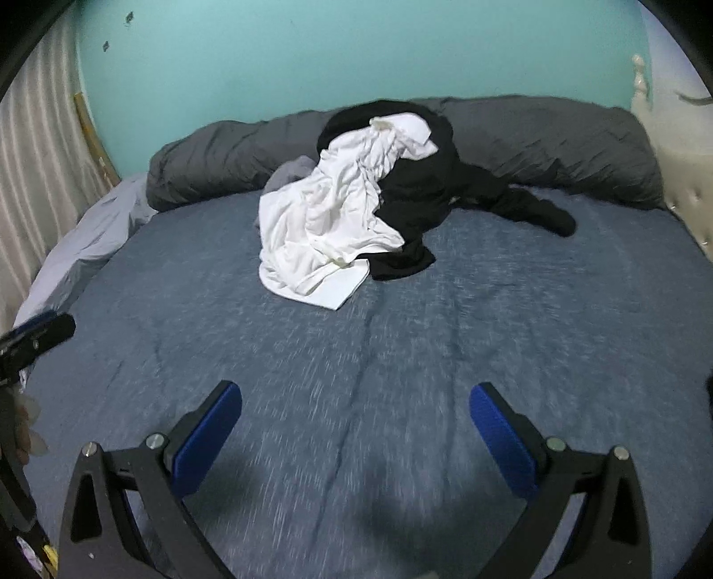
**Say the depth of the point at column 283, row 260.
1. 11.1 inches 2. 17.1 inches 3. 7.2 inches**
2

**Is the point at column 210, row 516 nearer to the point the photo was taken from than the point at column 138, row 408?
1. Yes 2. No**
1

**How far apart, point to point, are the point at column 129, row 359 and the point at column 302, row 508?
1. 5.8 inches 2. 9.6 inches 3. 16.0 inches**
3

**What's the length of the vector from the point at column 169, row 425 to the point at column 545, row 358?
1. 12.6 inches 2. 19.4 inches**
2

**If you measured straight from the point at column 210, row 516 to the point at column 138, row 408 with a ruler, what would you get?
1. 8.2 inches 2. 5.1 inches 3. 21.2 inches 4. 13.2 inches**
1

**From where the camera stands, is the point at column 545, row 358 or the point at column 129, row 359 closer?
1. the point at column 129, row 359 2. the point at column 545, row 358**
2

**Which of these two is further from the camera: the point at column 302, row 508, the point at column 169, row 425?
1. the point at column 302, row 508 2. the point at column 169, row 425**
2

